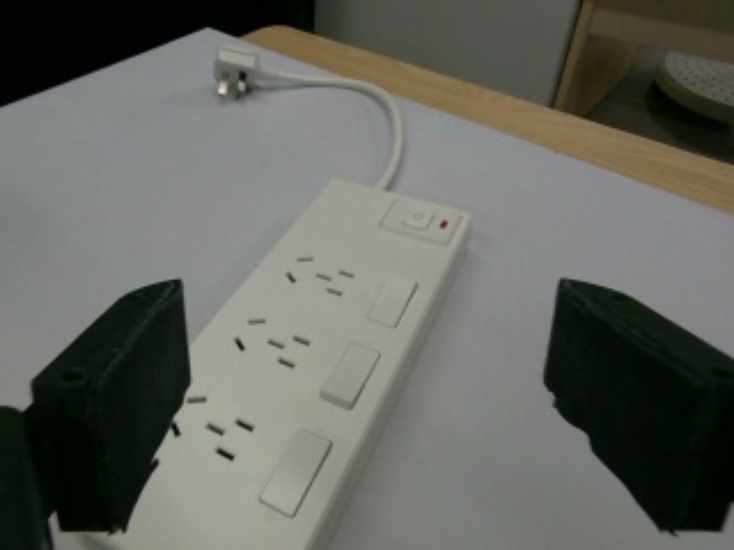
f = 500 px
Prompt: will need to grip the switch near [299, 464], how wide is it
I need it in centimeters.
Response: That'd be about 1.4 centimeters.

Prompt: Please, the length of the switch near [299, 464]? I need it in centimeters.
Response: About 2.7 centimeters.

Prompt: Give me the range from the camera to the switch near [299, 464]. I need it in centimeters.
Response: The depth is 17.5 centimeters.

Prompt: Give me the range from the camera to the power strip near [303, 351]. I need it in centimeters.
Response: 20.9 centimeters from the camera.

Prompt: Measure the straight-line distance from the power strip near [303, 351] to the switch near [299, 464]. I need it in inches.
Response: 1.9 inches

